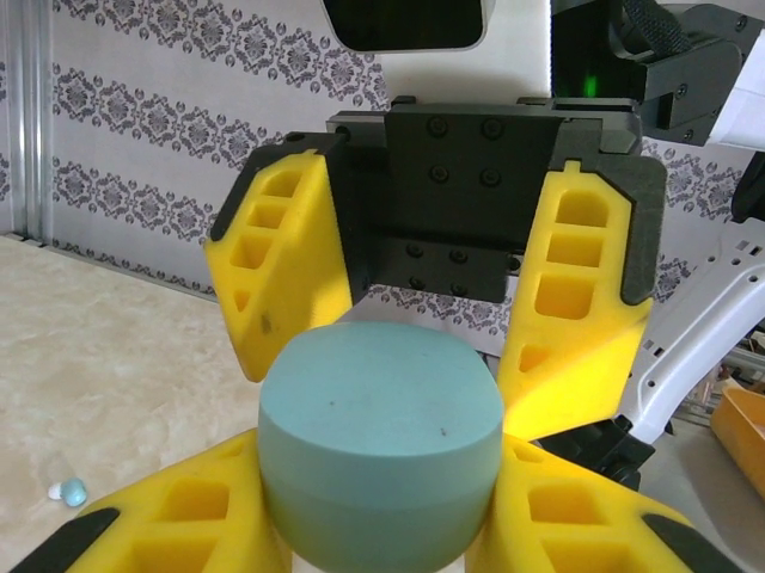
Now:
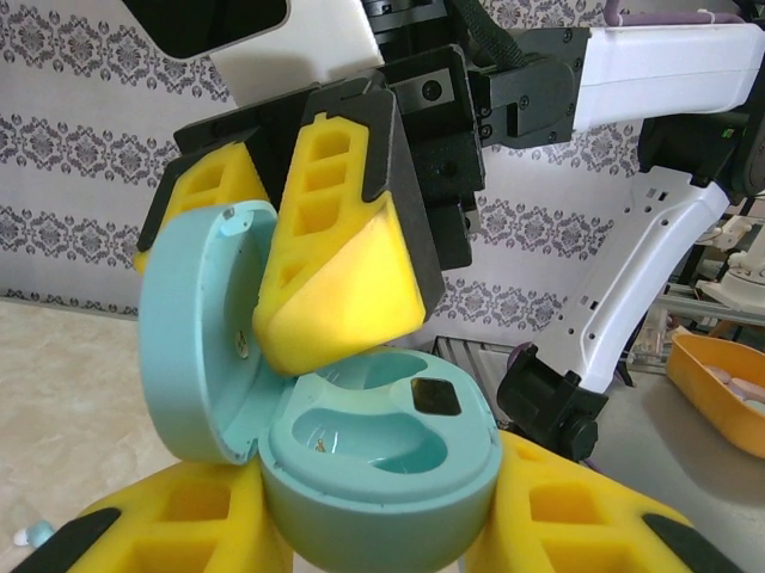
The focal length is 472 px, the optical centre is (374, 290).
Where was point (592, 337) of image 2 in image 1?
[651, 384]
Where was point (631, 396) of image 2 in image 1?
[670, 445]
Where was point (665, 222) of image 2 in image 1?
[753, 278]
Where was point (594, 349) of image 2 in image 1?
[652, 397]
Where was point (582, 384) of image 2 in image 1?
[633, 432]
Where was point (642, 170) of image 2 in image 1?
[735, 219]
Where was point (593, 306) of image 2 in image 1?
[658, 352]
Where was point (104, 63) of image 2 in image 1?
[188, 36]
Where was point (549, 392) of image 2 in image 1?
[596, 434]
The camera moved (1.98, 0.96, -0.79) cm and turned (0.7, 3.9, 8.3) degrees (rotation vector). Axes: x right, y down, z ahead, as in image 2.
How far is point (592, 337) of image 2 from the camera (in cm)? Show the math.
In image 1: (651, 384)
Lens distortion: small
Corrected for the turn = (651, 384) rotated by (-0.7, -3.9, -8.3) degrees = (620, 349)
Parallax in x = 620 - 592 = 28 px
Pixels from centre = 620 - 374 = 246 px
Depth = (focal length * move right - pixels from centre * move ahead) / parallax = (472 * 1.98 - 246 * (-0.79)) / 28 = (934.56 - (-194.34)) / 28 = 1128.9 / 28 = 40.3 cm
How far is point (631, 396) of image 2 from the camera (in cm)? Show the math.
In image 1: (670, 445)
Lens distortion: small
Corrected for the turn = (670, 445) rotated by (-0.7, -3.9, -8.3) degrees = (647, 404)
Parallax in x = 647 - 631 = 16 px
Pixels from centre = 647 - 374 = 273 px
Depth = (focal length * move right - pixels from centre * move ahead) / parallax = (472 * 1.98 - 273 * (-0.79)) / 16 = (934.56 - (-215.67)) / 16 = 1150.23 / 16 = 71.9 cm
